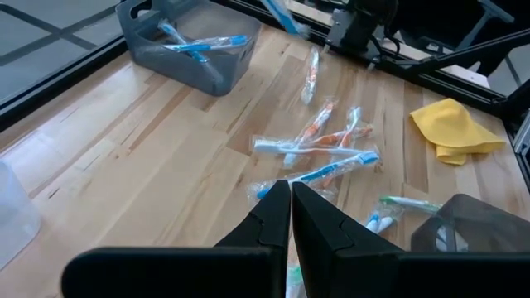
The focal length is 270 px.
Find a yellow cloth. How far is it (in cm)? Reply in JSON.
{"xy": [460, 137], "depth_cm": 46.6}
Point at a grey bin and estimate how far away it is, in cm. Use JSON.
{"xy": [201, 19], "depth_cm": 53.9}
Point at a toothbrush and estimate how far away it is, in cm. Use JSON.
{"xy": [367, 157], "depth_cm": 37.7}
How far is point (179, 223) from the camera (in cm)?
29.4
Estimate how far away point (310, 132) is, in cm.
41.5
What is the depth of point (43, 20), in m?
1.810
